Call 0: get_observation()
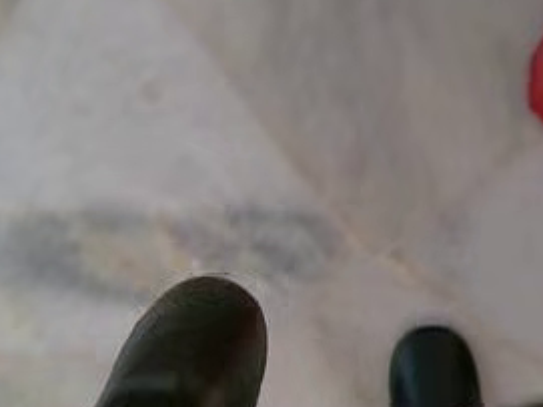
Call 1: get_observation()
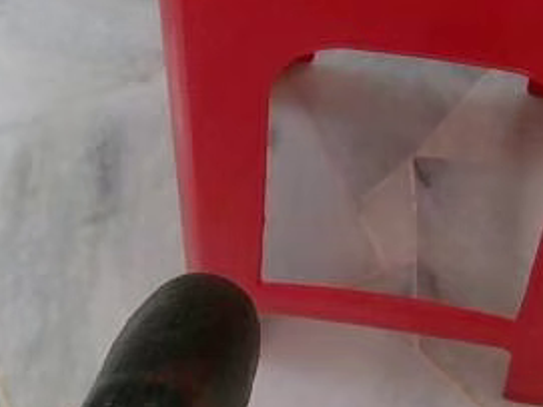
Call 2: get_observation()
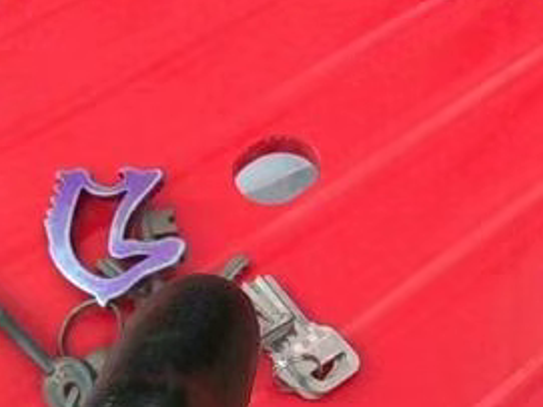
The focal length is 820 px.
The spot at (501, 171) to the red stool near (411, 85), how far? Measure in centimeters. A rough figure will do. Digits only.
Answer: 5
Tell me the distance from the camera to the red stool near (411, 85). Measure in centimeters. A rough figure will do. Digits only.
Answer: 34
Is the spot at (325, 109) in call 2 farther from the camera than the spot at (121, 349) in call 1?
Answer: Yes
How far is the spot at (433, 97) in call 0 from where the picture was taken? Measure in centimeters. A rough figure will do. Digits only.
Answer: 65
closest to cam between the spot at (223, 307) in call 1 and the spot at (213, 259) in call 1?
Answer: spot at (223, 307) in call 1
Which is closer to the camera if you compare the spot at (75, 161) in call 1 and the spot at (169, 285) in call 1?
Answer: spot at (169, 285) in call 1
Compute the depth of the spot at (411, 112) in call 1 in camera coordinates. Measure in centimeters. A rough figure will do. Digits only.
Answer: 87
